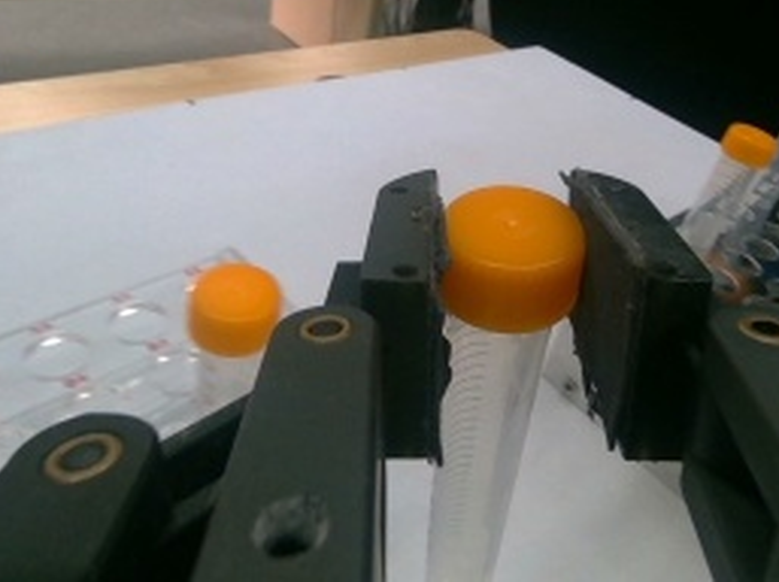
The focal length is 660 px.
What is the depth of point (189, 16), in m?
2.283
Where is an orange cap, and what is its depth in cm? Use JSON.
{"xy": [510, 283], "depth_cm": 9.1}
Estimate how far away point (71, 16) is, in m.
2.098
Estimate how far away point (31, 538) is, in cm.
4.7
